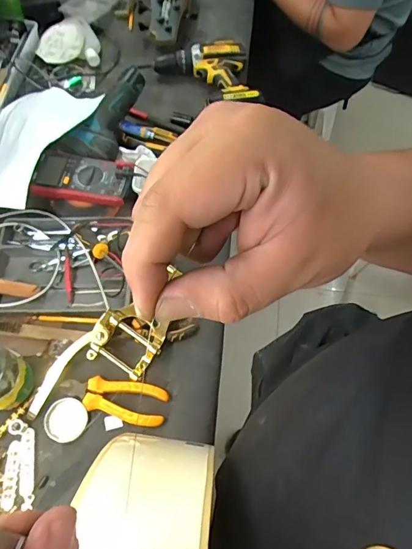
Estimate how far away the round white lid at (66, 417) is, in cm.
61.2
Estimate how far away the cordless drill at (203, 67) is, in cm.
86.4
